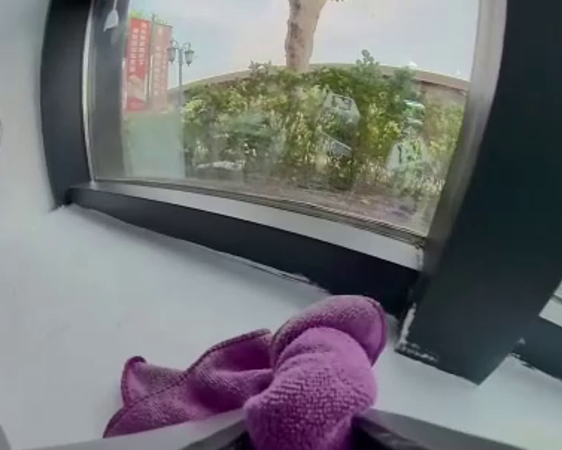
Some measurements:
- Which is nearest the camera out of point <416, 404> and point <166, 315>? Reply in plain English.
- Point <416, 404>.
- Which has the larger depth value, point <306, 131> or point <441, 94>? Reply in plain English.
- Point <306, 131> is farther.
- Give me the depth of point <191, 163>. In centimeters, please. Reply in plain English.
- I'd estimate 41.3 centimetres.
